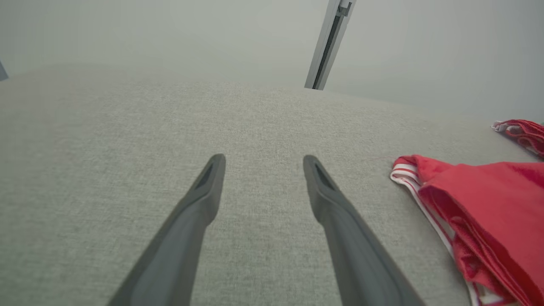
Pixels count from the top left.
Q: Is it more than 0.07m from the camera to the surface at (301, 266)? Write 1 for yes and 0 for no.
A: 1
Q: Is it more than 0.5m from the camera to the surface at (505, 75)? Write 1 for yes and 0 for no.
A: 1
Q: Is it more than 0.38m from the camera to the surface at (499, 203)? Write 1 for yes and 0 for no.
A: 0
